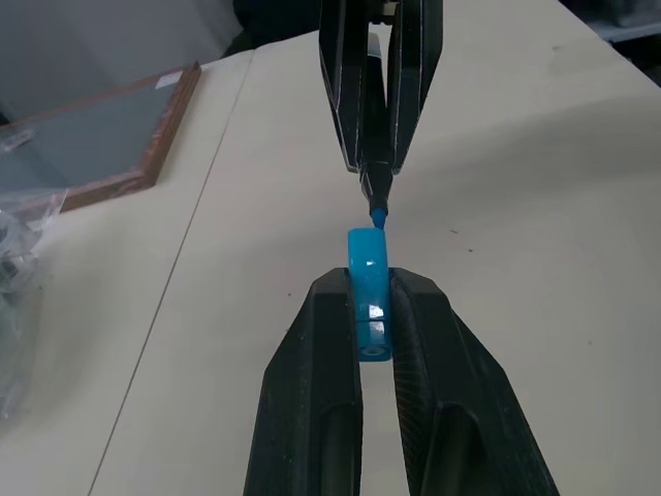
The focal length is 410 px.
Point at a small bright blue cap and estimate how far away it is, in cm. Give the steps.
Pixel: (370, 278)
Edge pixels: (364, 227), (376, 361)
Span in pixels = √((376 - 364)² + (361 - 227)²) = 135 px
Physical span ≈ 3.2 cm
Depth = focal length × physical span / span in pixels = 410 × 3.2 / 135 = 9.7 cm
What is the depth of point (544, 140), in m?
0.286
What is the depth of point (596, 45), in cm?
35.6
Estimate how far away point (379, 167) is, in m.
0.122
